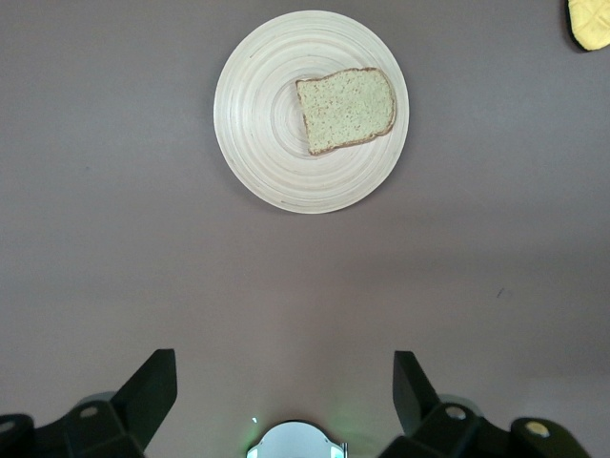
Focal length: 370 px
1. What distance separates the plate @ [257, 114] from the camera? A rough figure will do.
0.60 m
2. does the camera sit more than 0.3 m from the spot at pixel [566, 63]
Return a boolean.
true
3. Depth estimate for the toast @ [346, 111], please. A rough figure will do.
0.58 m
